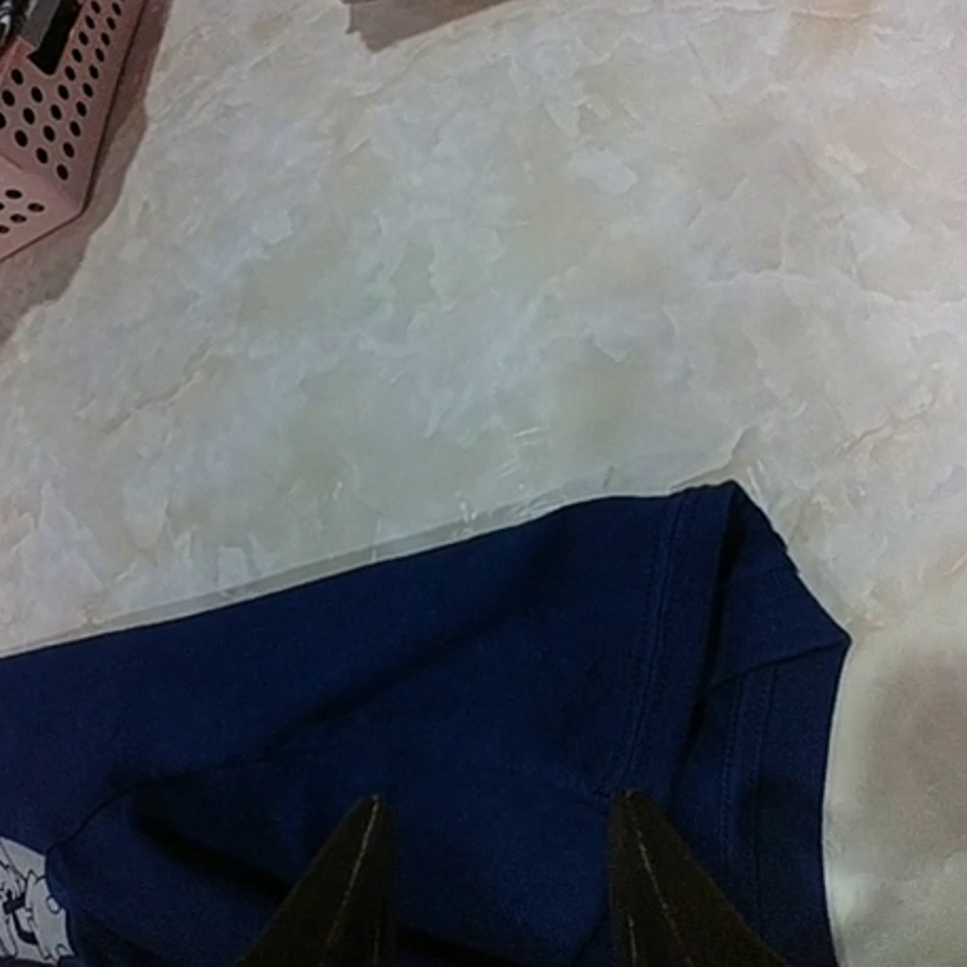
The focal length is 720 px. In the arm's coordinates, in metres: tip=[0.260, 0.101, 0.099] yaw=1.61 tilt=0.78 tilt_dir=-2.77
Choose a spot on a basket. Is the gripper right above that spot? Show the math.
Basket: pixel (15, 178)
Spot straight below the gripper: (601, 758)
Offset right in the picture: about -0.245 m
Offset up in the picture: about 0.230 m
Picture right, in the arm's axes = (cos(yaw), sin(yaw)) = (cos(1.61), sin(1.61)) = (-0.039, 0.999)
Picture up, in the arm's axes = (-sin(yaw), cos(yaw)) = (-0.999, -0.039)
Move = offset right * picture right + offset up * picture up = -0.245 * (-0.039, 0.999) + 0.230 * (-0.999, -0.039) = (-0.220, -0.254) m
Goal = tip + move = (0.260, 0.101) + (-0.220, -0.254) = (0.040, -0.153) m
Distance to move = sqrt((-0.220)^2 + (-0.254)^2) = 0.336 m
Lined up (within 0.02 m)? 0.336 >= 0.02, so no
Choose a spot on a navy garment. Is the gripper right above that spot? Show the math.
Navy garment: pixel (115, 798)
Spot straight below the gripper: (601, 758)
Offset right in the picture: about -0.159 m
Offset up in the picture: about -0.026 m
Picture right, in the arm's axes = (cos(yaw), sin(yaw)) = (cos(1.61), sin(1.61)) = (-0.039, 0.999)
Picture up, in the arm's axes = (-sin(yaw), cos(yaw)) = (-0.999, -0.039)
Move = offset right * picture right + offset up * picture up = -0.159 * (-0.039, 0.999) + (-0.026) * (-0.999, -0.039) = (0.032, -0.158) m
Goal = tip + move = (0.260, 0.101) + (0.032, -0.158) = (0.292, -0.057) m
Distance to move = sqrt(0.032^2 + (-0.158)^2) = 0.161 m
Lined up (within 0.02 m)? 0.161 >= 0.02, so no
